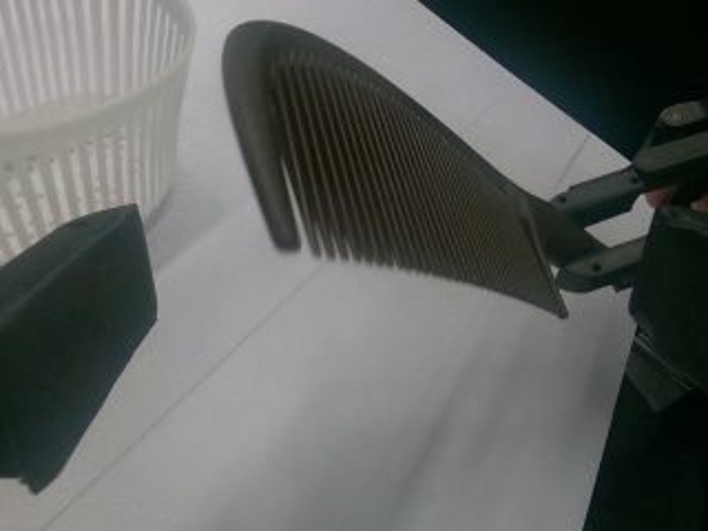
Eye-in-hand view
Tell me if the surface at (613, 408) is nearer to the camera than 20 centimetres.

No.

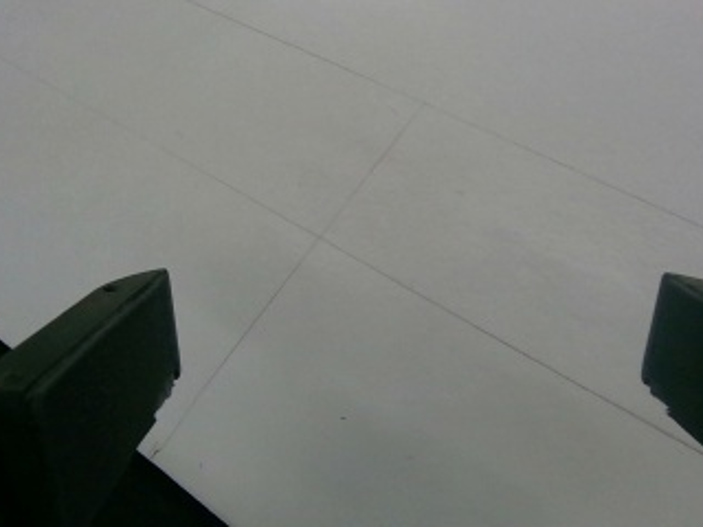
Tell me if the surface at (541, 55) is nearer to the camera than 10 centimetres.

No.

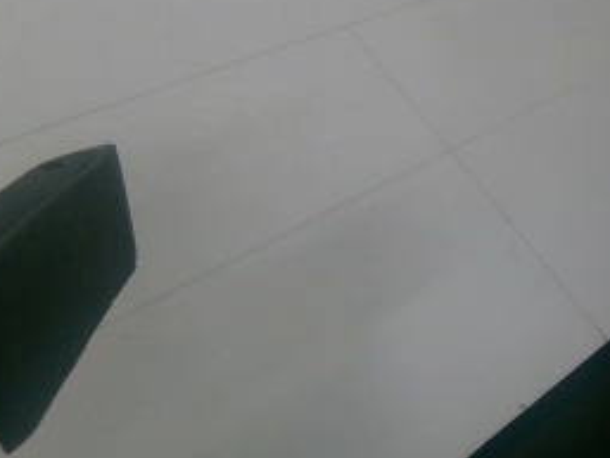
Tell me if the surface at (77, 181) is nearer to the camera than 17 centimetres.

Yes.

